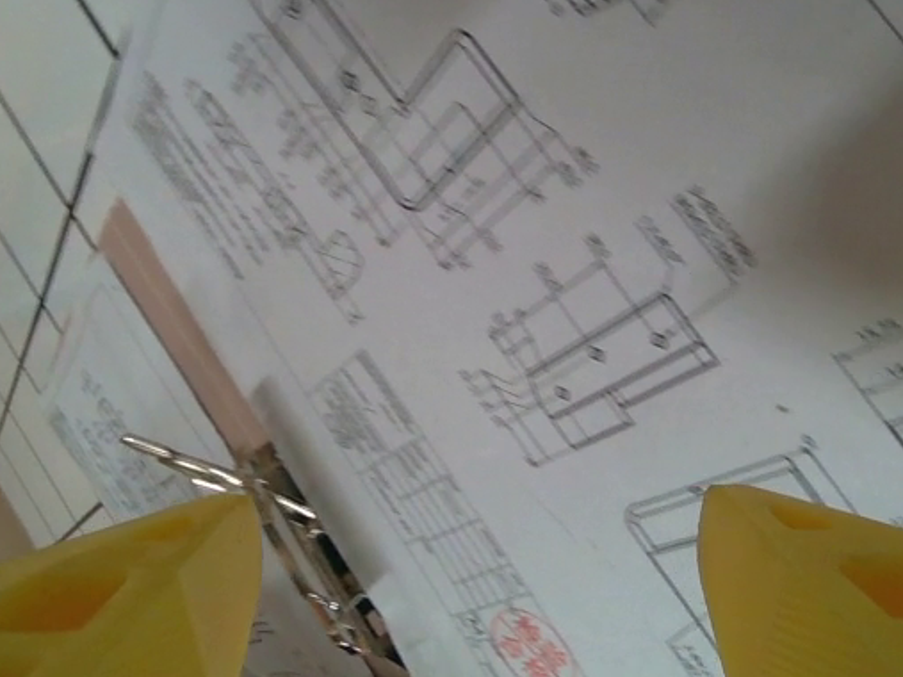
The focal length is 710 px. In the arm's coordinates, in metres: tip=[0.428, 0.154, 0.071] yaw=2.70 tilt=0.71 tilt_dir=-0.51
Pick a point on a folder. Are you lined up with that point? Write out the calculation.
Folder: at (177, 323)
Going straight down, the gripper lands at: (657, 365)
Offset right in the image ≈ -0.185 m
Offset up in the image ≈ -0.052 m (as if seen from straight overhead; perspective puts the point's pixel above the landing spot)
Image right, in the arm's axes = (cos(yaw), sin(yaw)) = (cos(2.70), sin(2.70)) = (-0.904, 0.427)
Image up, in the arm's axes = (-sin(yaw), cos(yaw)) = (-0.427, -0.904)
Move = offset right × image right + offset up × image up = -0.185 × (-0.904, 0.427) + (-0.052) × (-0.427, -0.904) = (0.189, -0.032) m
Target = tip + move = (0.428, 0.154) + (0.189, -0.032) = (0.617, 0.122) m
Distance to move = √(0.189² + (-0.032)²) = 0.192 m
Lined up (within 0.02 m)? 0.192 ≥ 0.02, so no
